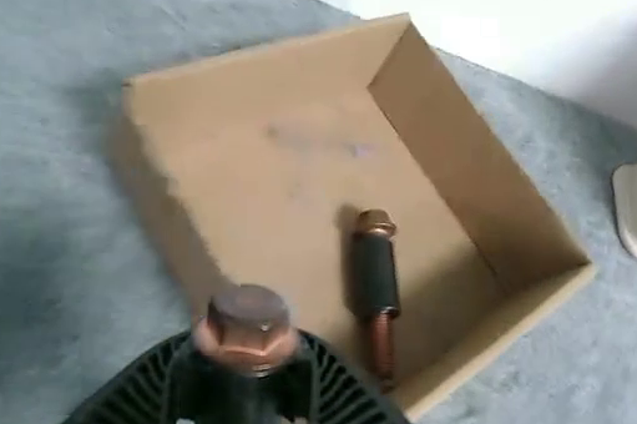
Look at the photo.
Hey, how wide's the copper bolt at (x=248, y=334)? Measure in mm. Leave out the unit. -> 19
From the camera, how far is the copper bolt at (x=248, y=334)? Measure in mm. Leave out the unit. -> 108
